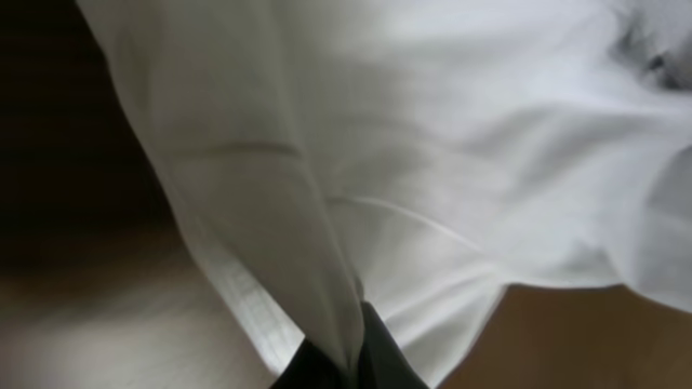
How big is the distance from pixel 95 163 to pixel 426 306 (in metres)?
0.15

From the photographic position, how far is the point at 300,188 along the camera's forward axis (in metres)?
0.14

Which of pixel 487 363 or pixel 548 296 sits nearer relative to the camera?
pixel 487 363

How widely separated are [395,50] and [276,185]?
0.07 metres

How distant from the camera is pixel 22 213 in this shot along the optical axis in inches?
3.79

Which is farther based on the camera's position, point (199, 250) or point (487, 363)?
point (487, 363)

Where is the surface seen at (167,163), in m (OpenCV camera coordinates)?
(-0.059, -0.010, 0.114)

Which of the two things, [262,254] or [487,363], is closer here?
[262,254]

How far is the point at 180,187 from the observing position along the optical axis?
0.379 feet

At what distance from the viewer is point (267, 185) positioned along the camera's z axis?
13.0cm

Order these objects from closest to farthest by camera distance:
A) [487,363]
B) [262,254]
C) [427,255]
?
[262,254]
[427,255]
[487,363]

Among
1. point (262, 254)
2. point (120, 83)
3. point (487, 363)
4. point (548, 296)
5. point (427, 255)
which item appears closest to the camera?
point (120, 83)

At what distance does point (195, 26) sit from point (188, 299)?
91 mm

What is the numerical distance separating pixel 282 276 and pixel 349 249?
32 mm

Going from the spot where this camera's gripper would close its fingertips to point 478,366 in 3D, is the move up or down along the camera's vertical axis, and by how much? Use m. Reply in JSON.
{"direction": "down", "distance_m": 0.073}

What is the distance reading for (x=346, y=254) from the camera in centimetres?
14.7

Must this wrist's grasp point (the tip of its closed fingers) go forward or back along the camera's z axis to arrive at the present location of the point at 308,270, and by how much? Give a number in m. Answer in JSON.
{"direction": "forward", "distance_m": 0.038}

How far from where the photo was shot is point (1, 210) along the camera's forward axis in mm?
94

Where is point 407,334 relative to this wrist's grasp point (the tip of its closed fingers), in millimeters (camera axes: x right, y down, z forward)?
(30, 35, 77)

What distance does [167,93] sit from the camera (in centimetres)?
11.3

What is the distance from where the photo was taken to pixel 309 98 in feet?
0.43

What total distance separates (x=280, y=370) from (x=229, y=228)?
0.206ft

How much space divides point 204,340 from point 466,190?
0.14 metres

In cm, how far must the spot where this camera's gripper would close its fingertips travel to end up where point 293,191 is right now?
5.7

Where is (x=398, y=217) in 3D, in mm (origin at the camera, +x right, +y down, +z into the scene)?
(23, 10, 161)

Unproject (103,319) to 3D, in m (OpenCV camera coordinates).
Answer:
(-0.078, 0.039, 0.110)

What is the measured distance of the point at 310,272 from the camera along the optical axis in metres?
0.13
